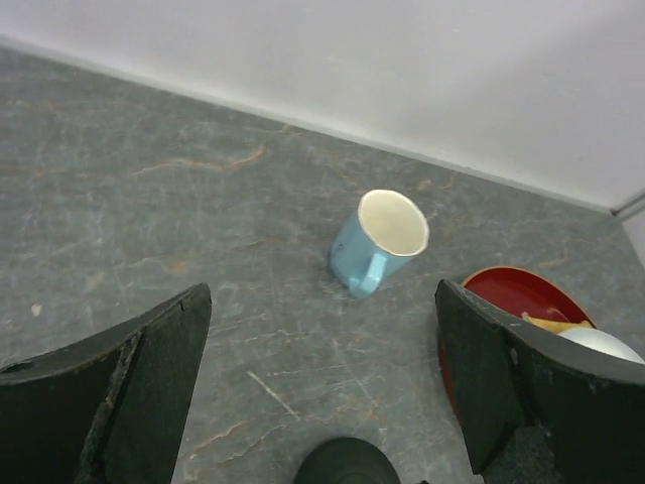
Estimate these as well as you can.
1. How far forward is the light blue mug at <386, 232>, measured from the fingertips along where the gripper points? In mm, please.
218 mm.
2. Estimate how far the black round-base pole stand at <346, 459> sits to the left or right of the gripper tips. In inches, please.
0.7 in right.
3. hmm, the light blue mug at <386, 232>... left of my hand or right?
Right.
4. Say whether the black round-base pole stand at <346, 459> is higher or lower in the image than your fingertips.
Lower.
